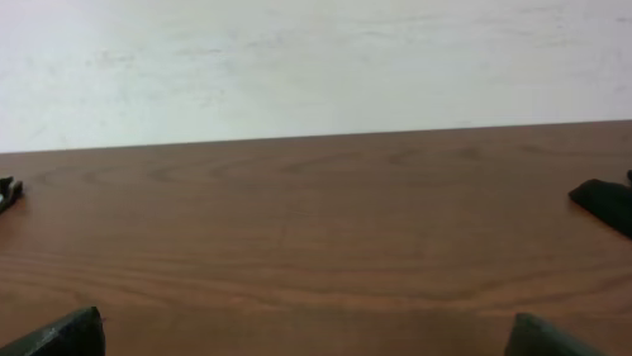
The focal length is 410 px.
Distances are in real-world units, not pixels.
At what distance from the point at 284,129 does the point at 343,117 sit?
0.093 meters

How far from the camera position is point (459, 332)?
0.949 feet

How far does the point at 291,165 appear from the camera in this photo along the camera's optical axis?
1.807 ft

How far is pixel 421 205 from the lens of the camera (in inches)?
17.16

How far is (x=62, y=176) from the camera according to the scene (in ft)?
1.988

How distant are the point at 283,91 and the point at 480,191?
12.13 inches

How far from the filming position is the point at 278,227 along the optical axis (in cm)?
42.9

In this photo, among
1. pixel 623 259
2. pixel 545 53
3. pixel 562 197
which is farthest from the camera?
pixel 545 53

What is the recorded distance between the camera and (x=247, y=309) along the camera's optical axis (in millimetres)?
330

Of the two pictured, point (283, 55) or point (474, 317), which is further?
point (283, 55)

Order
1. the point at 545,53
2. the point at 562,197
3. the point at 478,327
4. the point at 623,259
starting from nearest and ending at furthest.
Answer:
the point at 478,327
the point at 623,259
the point at 562,197
the point at 545,53

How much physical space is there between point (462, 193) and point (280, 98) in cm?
29.5

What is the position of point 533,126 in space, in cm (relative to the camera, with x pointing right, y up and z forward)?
(30.1, 7.1, 57.7)

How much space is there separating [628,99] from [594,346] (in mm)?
419

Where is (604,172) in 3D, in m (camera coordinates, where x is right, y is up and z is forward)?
(0.315, 0.005, 0.453)

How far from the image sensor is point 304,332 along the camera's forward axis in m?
0.305

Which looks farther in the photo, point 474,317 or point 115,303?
point 115,303

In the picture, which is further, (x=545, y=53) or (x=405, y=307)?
(x=545, y=53)

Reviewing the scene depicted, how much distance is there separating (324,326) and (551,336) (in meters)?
0.245

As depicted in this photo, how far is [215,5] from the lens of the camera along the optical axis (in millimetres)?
557

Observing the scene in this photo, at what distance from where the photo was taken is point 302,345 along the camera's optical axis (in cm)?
29.4

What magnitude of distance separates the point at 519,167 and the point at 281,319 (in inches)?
13.15

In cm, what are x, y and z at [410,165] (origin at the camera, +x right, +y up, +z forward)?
(11.8, 1.5, 51.8)
